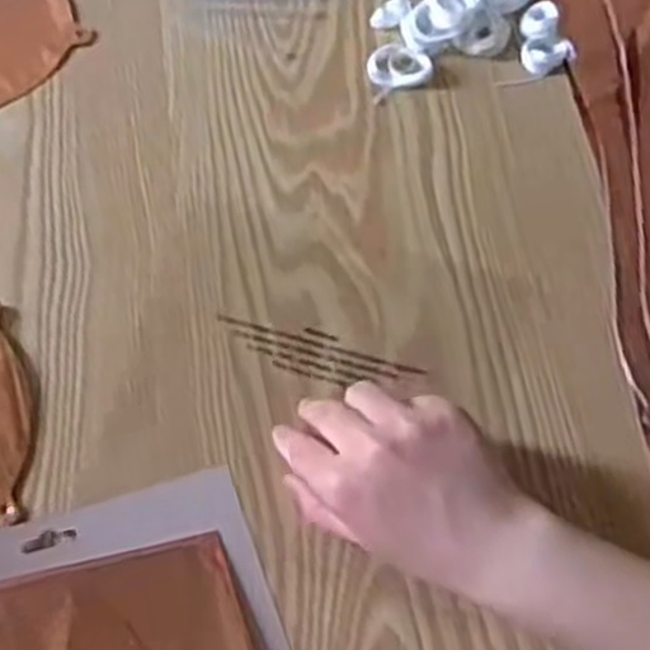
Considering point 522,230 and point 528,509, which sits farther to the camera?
point 522,230

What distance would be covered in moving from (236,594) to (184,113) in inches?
11.32

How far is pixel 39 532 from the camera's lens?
18.38 inches

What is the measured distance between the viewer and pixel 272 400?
20.28 inches

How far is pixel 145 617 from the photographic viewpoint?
44.7cm

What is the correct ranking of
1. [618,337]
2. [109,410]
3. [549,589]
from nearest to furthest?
[549,589] → [109,410] → [618,337]

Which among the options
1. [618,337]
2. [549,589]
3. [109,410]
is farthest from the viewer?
[618,337]

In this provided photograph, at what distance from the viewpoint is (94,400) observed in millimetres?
503

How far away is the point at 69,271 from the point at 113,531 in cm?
15.1

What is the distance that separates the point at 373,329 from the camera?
53.8 cm

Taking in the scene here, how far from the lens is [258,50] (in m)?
0.61

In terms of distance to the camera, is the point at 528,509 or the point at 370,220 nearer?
the point at 528,509

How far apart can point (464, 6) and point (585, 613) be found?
0.37 m

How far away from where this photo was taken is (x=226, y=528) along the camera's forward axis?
1.576ft

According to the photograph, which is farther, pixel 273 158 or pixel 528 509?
pixel 273 158

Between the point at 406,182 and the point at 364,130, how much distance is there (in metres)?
0.04

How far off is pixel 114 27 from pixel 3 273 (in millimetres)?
182

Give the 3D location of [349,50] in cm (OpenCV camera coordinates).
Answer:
(1.4, -17.1, 61.7)

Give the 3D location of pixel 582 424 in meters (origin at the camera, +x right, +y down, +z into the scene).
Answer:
(0.133, 0.053, 0.530)

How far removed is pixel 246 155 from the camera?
577mm

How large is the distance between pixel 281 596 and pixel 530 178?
0.942 feet

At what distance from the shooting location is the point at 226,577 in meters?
0.47

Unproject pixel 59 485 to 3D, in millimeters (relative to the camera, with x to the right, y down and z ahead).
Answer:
(-136, 82, 481)
